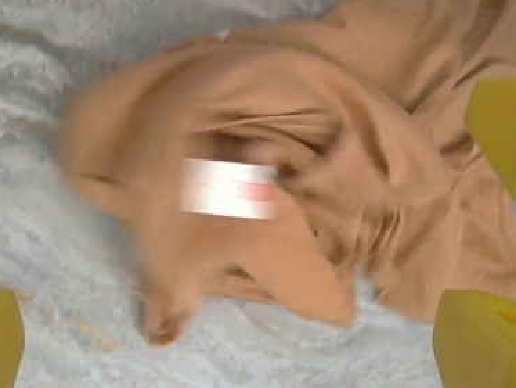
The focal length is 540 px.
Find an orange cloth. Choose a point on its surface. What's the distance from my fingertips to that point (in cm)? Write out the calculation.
Where the fingertips would meet: at (227, 321), depth ≈ 9.3 cm
Orange cloth: at (349, 99), depth ≈ 30.2 cm
Forward = object depth − fingertip depth = 30.2 − 9.3 = 20.9 cm
Right of the fingertips ≈ 7.1 cm
Down from the fingertips ≈ -4.5 cm
Straight-line distance = √(forward² + right² + down²) = √(20.9² + 7.1² + (-4.5)²) = 22.5 cm
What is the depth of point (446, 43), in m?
0.374
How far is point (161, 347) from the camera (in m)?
0.288
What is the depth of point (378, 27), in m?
0.376
